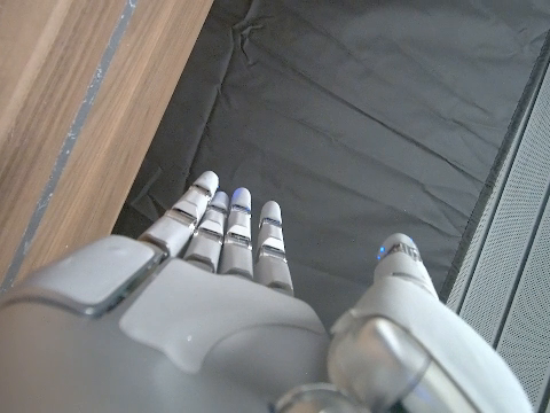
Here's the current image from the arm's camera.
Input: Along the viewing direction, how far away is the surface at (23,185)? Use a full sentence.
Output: Relative to the camera, the surface at (23,185) sits at a depth of 20.9 cm.
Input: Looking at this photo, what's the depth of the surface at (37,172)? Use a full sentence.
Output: In this image, the depth of the surface at (37,172) is roughly 22.0 cm.
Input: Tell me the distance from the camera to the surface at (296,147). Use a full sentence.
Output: Along the camera's viewing axis, the surface at (296,147) is 59.1 cm out.
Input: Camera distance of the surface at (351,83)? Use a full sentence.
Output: Relative to the camera, the surface at (351,83) sits at a depth of 62.0 cm.
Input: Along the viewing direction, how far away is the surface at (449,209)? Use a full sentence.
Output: From where the picture was taken, the surface at (449,209) is about 69.8 cm away.
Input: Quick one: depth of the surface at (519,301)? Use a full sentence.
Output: From the viewpoint of this photo, the surface at (519,301) is 107.9 cm away.
